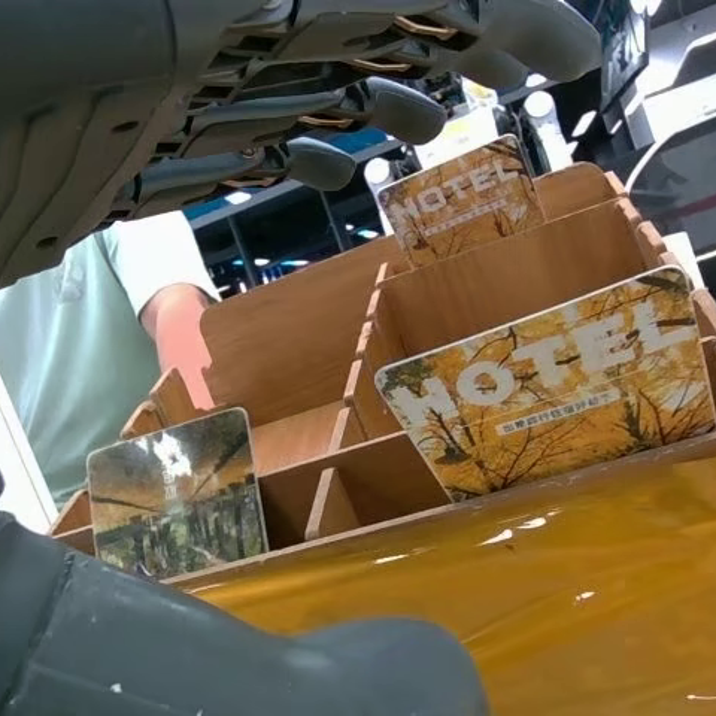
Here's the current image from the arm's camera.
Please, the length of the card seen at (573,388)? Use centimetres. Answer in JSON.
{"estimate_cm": 5.3}
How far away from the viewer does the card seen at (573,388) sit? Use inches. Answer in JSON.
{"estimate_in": 4.5}
